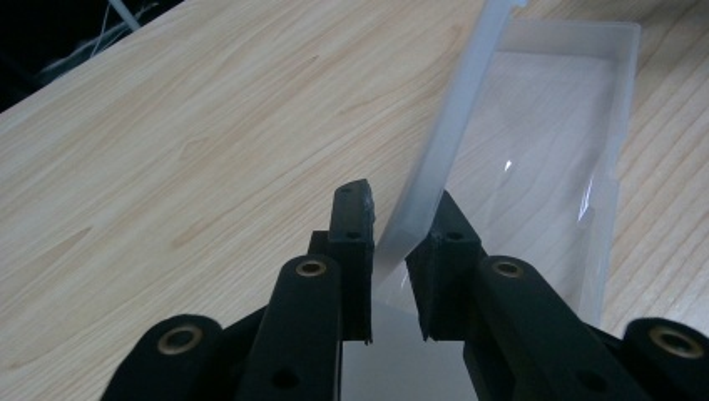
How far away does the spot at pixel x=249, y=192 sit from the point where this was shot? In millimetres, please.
198 mm
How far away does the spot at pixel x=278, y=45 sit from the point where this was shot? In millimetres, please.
268 mm
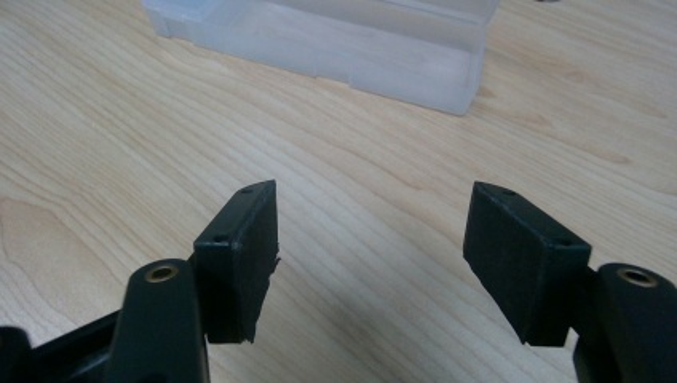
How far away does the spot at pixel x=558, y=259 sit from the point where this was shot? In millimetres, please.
64 mm
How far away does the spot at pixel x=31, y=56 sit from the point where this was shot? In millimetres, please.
210 mm
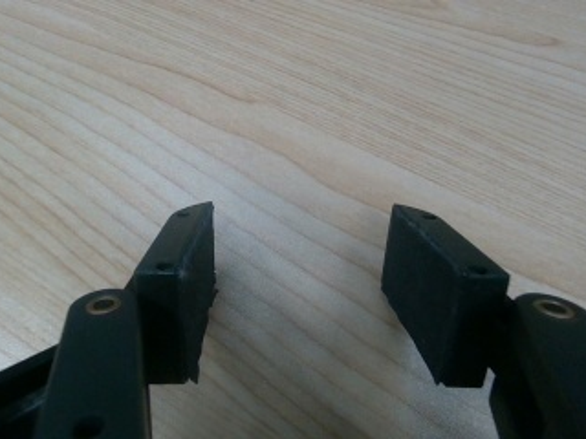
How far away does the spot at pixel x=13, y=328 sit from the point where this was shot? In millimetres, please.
97 mm
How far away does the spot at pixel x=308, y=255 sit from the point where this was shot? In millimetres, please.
113 mm
